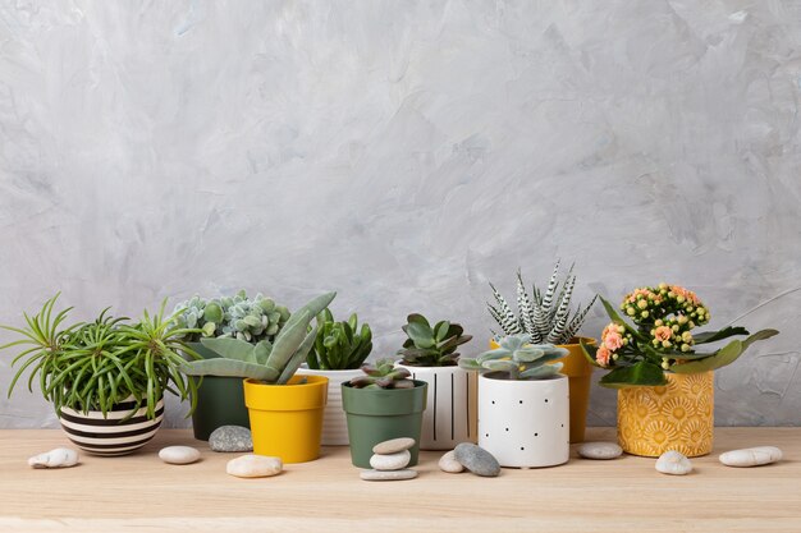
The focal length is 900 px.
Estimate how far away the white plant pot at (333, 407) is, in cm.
132.4
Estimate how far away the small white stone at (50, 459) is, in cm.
119.5
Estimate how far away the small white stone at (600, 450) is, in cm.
124.0
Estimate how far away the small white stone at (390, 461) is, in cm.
114.5
